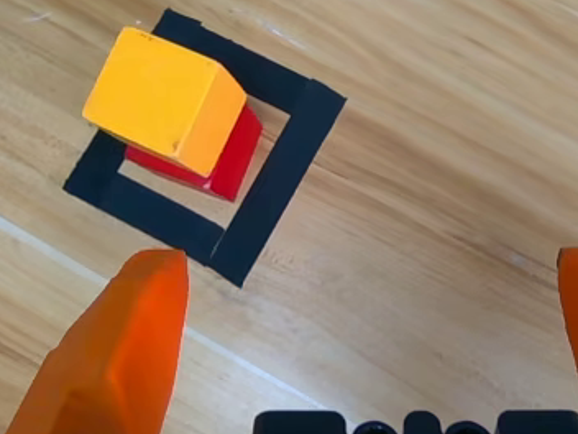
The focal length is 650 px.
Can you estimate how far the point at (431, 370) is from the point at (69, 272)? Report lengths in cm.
approx. 17.7 cm
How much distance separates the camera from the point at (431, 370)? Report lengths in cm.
approx. 28.3 cm
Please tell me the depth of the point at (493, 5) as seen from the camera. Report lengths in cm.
approx. 30.1 cm
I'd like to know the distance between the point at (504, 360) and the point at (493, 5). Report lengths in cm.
approx. 16.6 cm
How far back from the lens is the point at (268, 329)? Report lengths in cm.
approx. 29.8 cm
